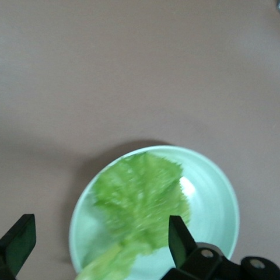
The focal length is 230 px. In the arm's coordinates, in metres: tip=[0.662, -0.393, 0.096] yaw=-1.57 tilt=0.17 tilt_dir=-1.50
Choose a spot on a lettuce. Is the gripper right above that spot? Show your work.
Lettuce: at (141, 196)
Where the gripper would land: (93, 195)
Gap right in the image ≈ 0.053 m
Gap up in the image ≈ -0.005 m
Image right, in the arm's axes = (cos(yaw), sin(yaw)) = (cos(-1.57), sin(-1.57)) = (0.001, -1.000)
Image up, in the arm's axes = (-sin(yaw), cos(yaw)) = (1.000, 0.001)
Move = gap right × image right + gap up × image up = 0.053 × (0.001, -1.000) + (-0.005) × (1.000, 0.001) = (-0.005, -0.053) m
Target = tip + move = (0.662, -0.393) + (-0.005, -0.053) = (0.657, -0.446) m
Distance to move = √((-0.005)² + (-0.053)²) = 0.053 m
Lined up (within 0.02 m)? 0.053 ≥ 0.02, so no
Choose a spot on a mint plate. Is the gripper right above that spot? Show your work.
Mint plate: at (222, 200)
Where the gripper would land: (93, 195)
Gap right in the image ≈ 0.151 m
Gap up in the image ≈ -0.018 m
Image right, in the arm's axes = (cos(yaw), sin(yaw)) = (cos(-1.57), sin(-1.57)) = (0.001, -1.000)
Image up, in the arm's axes = (-sin(yaw), cos(yaw)) = (1.000, 0.001)
Move = gap right × image right + gap up × image up = 0.151 × (0.001, -1.000) + (-0.018) × (1.000, 0.001) = (-0.018, -0.151) m
Target = tip + move = (0.662, -0.393) + (-0.018, -0.151) = (0.644, -0.544) m
Distance to move = √((-0.018)² + (-0.151)²) = 0.152 m
Lined up (within 0.02 m)? 0.152 ≥ 0.02, so no
